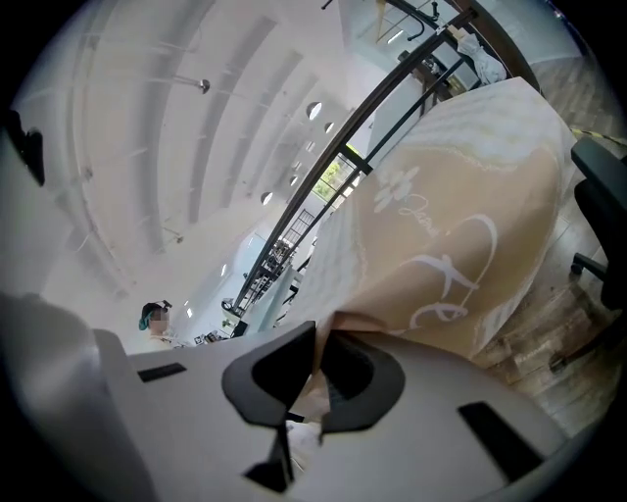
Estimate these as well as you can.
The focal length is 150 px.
Operator: How much farther off is the point at 319,174 than the point at 321,366?
Robot: approximately 64.5 cm
Operator: At what distance from the camera does the point at 272,315 appear?
Robot: approximately 82.0 cm
Operator: Along the viewing direction, how far away is the point at 368,169?
Robot: approximately 71.4 cm
Operator: Based on this photo, what's the distance between the point at 272,315 and the point at 368,169?
Robot: approximately 98.1 cm
